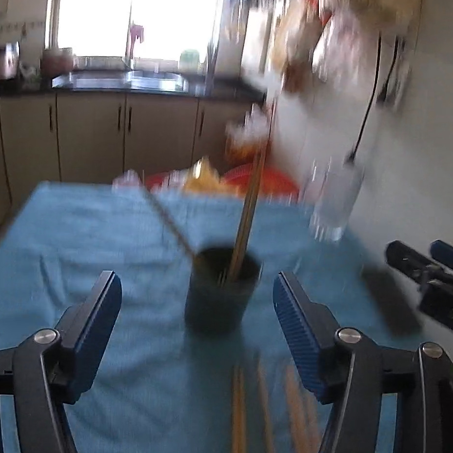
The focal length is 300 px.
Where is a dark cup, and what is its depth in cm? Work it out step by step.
Location: (215, 308)
Endpoints: (189, 281), (248, 302)
Apparent size = √((248 - 189)² + (302 - 281)²) = 63 px
True size ≈ 7.0 cm
Distance = focal length × true size / apparent size = 300 × 7.0 / 63 = 33.3 cm
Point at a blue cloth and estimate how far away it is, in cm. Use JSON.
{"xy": [150, 429], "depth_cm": 23.4}
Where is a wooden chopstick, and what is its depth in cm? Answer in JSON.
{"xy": [261, 372], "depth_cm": 31.0}
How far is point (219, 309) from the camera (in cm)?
31.9
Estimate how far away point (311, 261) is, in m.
0.51
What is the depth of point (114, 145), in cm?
151.9
